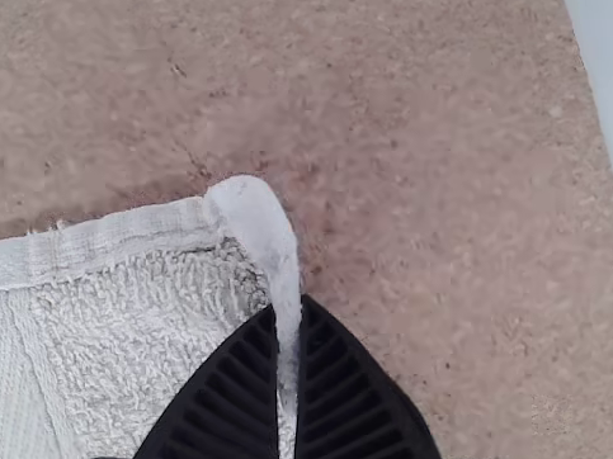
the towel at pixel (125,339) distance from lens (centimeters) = 13.3
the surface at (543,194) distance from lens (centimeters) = 13.1
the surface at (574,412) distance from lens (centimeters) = 13.0
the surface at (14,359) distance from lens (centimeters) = 13.5
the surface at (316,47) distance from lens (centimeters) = 13.2
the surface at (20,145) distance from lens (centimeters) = 13.5
